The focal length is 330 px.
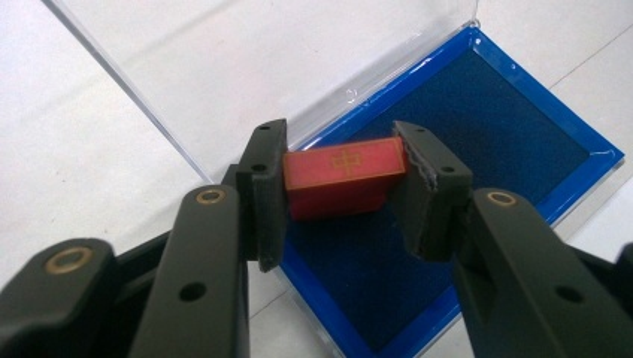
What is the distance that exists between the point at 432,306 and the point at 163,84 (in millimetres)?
152

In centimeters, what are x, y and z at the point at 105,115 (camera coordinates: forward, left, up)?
(15.0, 9.9, 3.0)

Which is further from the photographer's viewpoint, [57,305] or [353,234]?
[353,234]

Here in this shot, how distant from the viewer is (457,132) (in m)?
0.13

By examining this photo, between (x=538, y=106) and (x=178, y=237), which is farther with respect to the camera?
(x=538, y=106)

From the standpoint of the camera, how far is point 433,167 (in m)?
0.07

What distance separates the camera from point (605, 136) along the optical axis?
14.8cm

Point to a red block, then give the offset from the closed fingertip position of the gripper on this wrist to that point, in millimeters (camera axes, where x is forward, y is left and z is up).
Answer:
[344,176], offset (-30, -2, -4)

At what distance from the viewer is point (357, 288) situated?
0.11 meters

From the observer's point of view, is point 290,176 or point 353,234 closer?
point 290,176

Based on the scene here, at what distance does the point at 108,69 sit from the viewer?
6.20 inches

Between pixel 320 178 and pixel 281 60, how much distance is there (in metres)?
0.10

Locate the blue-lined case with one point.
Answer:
(521, 140)

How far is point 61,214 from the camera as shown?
5.34 inches

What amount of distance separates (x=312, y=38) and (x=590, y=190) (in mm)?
138

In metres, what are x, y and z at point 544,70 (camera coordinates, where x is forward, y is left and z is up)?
(0.159, -0.112, 0.054)

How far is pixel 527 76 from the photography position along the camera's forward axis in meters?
0.14

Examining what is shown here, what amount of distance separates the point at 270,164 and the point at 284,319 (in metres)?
0.07

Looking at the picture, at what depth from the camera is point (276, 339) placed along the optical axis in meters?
0.12
